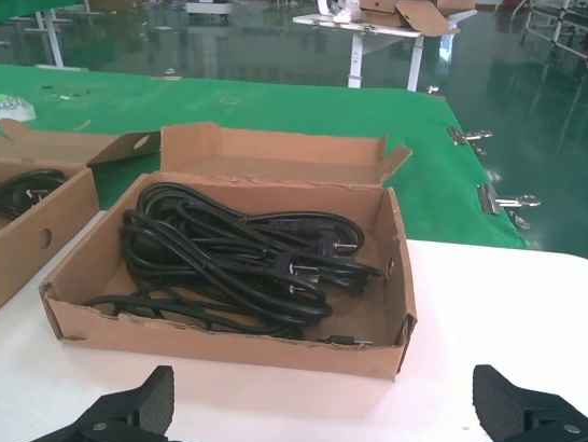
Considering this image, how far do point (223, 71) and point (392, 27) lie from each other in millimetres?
2081

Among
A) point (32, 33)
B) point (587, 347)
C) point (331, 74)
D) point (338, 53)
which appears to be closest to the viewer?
point (587, 347)

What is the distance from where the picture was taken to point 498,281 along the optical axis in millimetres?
374

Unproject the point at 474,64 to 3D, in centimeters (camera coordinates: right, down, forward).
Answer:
(161.8, -140.7, 369.9)

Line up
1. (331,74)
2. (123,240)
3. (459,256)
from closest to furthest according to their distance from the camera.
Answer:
(123,240), (459,256), (331,74)

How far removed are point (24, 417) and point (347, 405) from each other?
202mm

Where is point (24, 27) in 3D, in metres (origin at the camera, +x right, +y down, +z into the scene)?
(-2.811, -2.015, 4.319)

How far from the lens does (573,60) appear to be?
12.784ft

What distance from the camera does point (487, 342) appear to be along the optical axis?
12.44 inches

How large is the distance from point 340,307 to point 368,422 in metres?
0.096

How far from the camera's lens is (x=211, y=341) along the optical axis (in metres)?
0.272

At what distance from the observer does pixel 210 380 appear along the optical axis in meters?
0.283

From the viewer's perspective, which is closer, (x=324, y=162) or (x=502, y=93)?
(x=324, y=162)

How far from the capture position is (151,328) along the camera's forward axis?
0.274m

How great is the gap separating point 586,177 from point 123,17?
16.452 ft

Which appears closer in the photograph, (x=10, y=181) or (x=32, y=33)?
(x=10, y=181)

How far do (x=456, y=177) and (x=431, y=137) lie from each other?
0.451 feet

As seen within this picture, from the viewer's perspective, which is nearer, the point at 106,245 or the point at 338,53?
the point at 106,245

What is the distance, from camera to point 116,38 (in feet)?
13.646

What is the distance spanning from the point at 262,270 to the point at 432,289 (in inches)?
6.08

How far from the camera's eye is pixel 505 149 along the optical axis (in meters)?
2.250

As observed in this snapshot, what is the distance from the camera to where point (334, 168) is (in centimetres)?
57.6

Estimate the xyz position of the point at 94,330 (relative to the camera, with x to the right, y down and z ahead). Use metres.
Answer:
(-0.137, 0.075, 0.291)
